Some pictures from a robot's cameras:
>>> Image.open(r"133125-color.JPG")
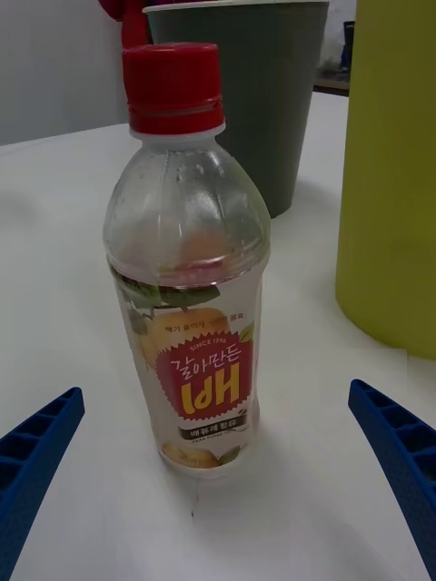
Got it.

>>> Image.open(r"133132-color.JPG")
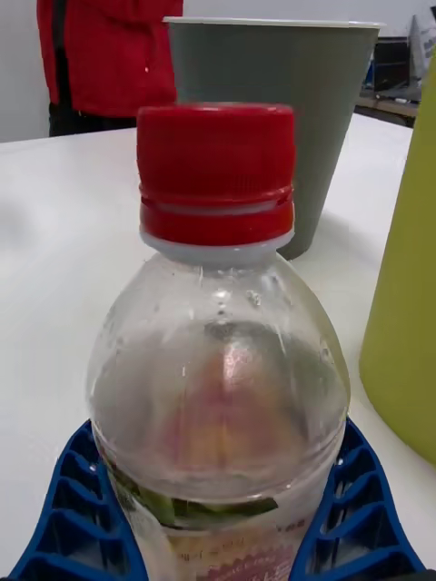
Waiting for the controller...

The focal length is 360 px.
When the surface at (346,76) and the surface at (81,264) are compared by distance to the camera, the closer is the surface at (346,76).
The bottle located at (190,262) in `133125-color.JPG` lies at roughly 12 cm from the camera.
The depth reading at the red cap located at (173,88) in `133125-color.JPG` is 10 cm.
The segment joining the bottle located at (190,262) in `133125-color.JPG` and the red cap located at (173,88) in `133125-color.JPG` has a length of 5 cm.
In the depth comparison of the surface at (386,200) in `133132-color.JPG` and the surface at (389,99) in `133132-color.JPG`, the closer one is the surface at (386,200) in `133132-color.JPG`.
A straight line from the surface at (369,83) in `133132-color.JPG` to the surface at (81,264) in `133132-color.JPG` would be 200 cm long.
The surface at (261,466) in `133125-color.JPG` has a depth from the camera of 21 cm.
